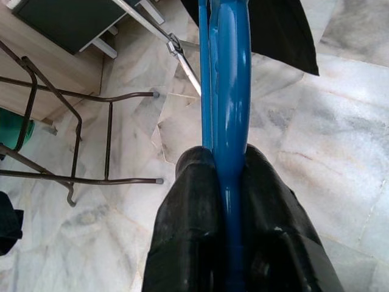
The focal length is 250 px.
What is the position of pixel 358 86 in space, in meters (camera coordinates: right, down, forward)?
(0.497, -0.179, 0.731)

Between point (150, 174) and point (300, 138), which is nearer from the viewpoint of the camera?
point (300, 138)

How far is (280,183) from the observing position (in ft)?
0.21

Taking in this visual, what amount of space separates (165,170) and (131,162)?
228mm

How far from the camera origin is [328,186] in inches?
27.02

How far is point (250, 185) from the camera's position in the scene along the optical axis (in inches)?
2.56

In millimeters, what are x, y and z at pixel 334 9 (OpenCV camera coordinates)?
(504, -489, 863)

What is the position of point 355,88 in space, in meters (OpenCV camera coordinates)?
(0.491, -0.177, 0.735)

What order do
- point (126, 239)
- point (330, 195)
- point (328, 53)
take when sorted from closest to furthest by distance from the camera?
point (330, 195)
point (328, 53)
point (126, 239)

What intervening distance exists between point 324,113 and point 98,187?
109.0 cm

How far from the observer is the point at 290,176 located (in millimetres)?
751

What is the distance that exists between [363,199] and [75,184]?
1357 mm

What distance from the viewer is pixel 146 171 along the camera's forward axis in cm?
110.1

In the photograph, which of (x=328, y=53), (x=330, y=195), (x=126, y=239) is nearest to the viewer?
(x=330, y=195)

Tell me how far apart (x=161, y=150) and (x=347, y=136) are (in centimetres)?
71.1

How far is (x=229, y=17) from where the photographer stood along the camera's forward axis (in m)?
0.07

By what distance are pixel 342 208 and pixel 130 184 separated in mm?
848

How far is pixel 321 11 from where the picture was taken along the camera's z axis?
890 millimetres

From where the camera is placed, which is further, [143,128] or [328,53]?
[143,128]

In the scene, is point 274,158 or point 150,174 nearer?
point 274,158

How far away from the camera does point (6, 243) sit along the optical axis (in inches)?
24.32

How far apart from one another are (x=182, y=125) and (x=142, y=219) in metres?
0.43

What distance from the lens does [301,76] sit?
84.4 centimetres
